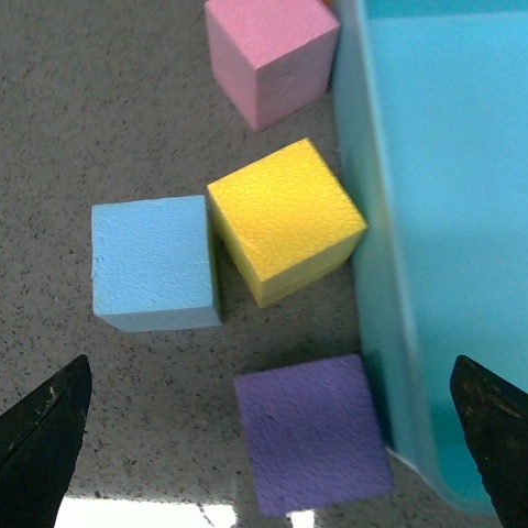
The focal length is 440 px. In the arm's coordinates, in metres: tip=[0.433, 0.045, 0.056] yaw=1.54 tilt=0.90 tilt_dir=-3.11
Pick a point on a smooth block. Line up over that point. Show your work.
Smooth block: pixel (154, 279)
Spot straight below the gripper: (261, 401)
Gap right in the image ≈ -0.050 m
Gap up in the image ≈ 0.056 m
Image right, in the arm's axes = (cos(yaw), sin(yaw)) = (cos(1.54), sin(1.54)) = (0.031, 1.000)
Image up, in the arm's axes = (-sin(yaw), cos(yaw)) = (-1.000, 0.031)
Move = gap right * image right + gap up * image up = -0.050 * (0.031, 1.000) + 0.056 * (-1.000, 0.031) = (-0.058, -0.048) m
Target = tip + move = (0.433, 0.045) + (-0.058, -0.048) = (0.375, -0.003) m
Length of the move = sqrt((-0.058)^2 + (-0.048)^2) = 0.075 m
Lined up to begin with (within 0.02 m)? 0.075 >= 0.02, so no
